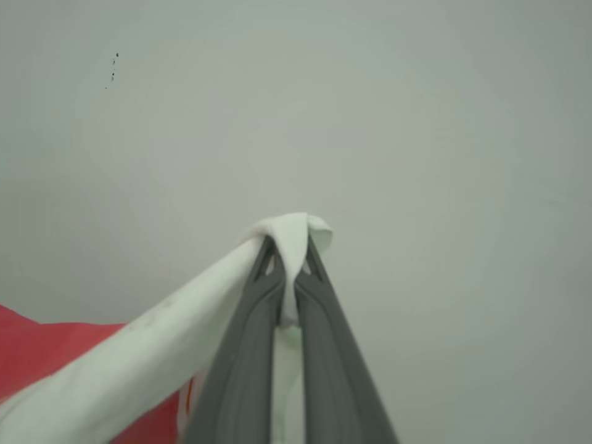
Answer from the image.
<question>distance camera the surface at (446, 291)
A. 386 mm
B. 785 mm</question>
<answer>A</answer>
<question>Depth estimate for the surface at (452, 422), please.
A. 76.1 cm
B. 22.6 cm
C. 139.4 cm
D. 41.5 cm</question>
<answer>D</answer>
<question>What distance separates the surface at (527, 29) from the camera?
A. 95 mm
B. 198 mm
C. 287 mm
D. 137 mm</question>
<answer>C</answer>
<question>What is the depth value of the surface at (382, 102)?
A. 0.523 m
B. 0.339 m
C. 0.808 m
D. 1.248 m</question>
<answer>B</answer>
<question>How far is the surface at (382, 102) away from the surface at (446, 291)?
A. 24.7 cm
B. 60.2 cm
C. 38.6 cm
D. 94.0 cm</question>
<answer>A</answer>
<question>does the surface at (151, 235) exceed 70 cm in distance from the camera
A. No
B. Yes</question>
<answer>A</answer>
